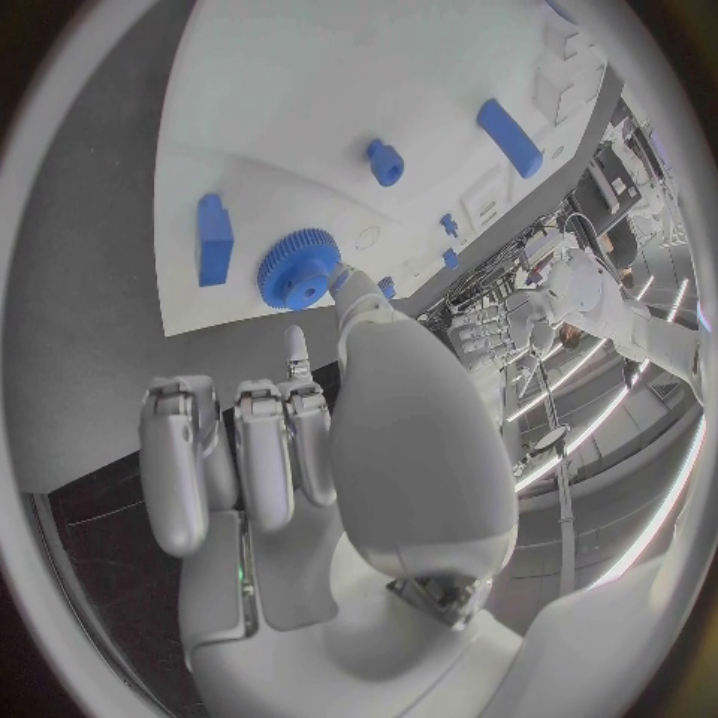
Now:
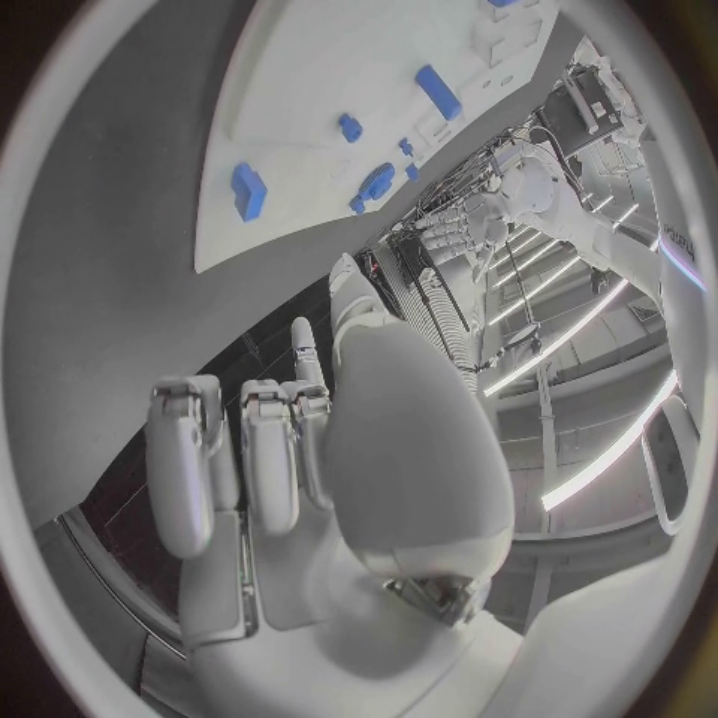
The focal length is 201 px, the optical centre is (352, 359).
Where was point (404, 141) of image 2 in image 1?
[447, 217]
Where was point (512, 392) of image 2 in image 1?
[529, 494]
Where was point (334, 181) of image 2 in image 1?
[359, 254]
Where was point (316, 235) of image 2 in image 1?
[334, 318]
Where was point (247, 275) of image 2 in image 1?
[243, 350]
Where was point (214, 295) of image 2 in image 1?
[199, 363]
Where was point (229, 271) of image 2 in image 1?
[217, 341]
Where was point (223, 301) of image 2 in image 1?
[213, 371]
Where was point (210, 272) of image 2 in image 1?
[188, 338]
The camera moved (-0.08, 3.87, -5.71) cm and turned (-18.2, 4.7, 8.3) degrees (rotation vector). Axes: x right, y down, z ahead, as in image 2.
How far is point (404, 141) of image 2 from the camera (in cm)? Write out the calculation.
Same point in image 1: (447, 217)
Lens distortion: too large to triangulate
Estimated depth: about 19.4 cm
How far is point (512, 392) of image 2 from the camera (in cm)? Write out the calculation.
Same point in image 1: (529, 494)
Lens distortion: too large to triangulate
Estimated depth: about 305.2 cm
